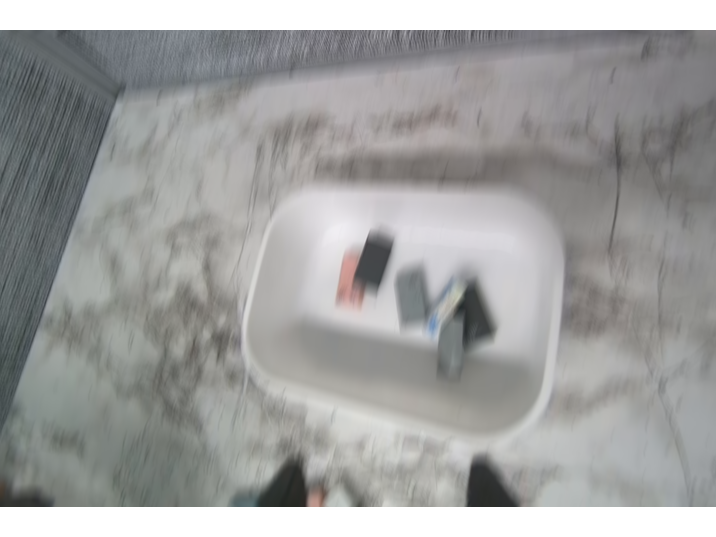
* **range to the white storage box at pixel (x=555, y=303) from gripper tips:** 17.1 centimetres
